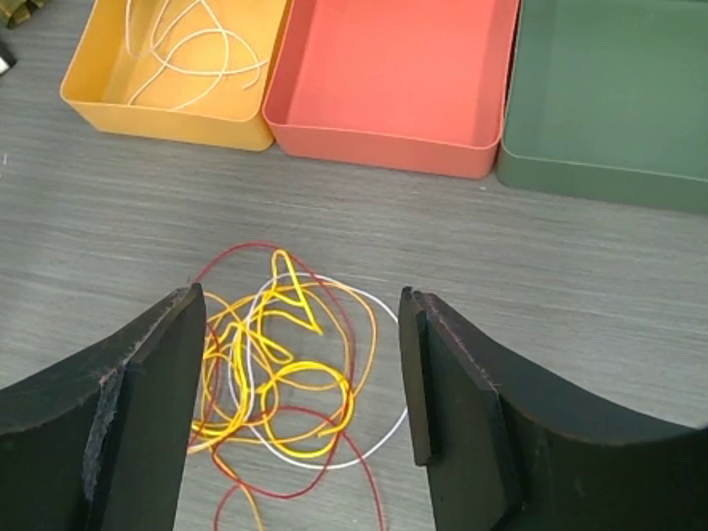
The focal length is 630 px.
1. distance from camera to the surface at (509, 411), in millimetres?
79 mm.
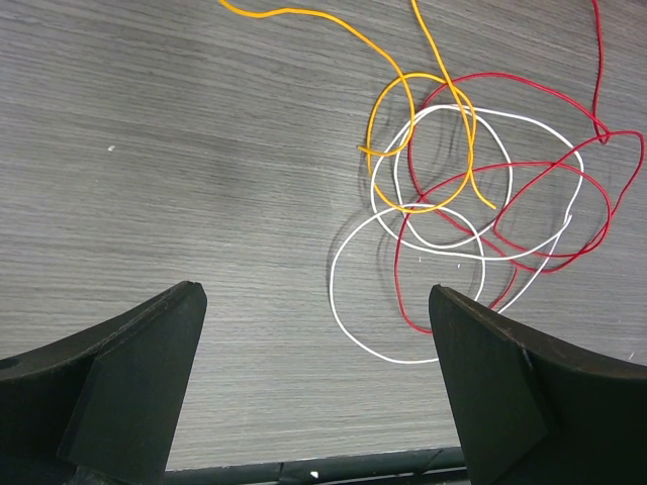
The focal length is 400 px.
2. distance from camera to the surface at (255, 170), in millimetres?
229 mm.
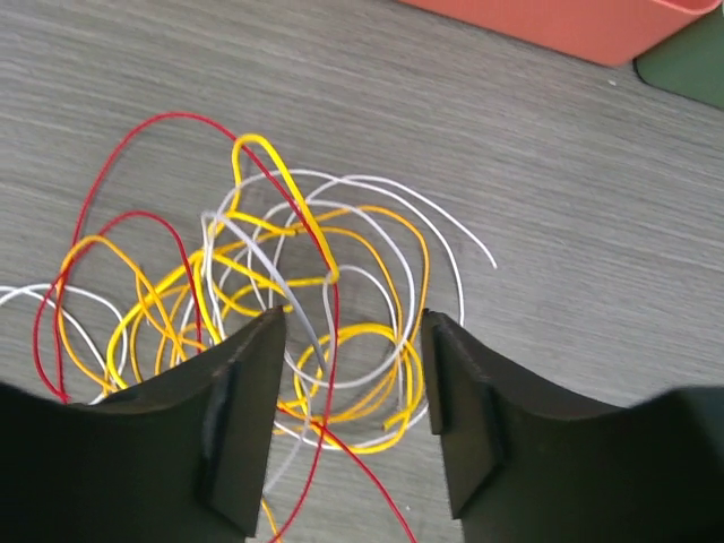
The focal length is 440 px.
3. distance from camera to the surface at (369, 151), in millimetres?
240 mm.
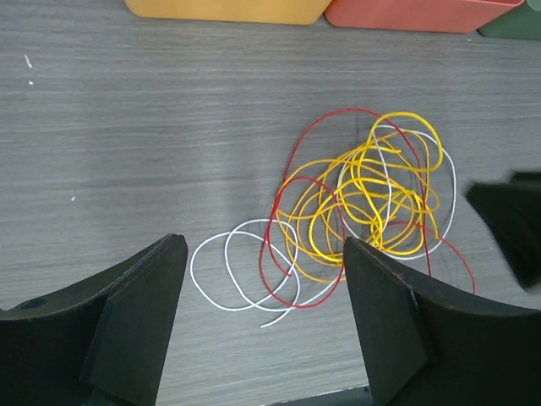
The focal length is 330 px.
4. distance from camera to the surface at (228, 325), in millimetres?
318 mm.
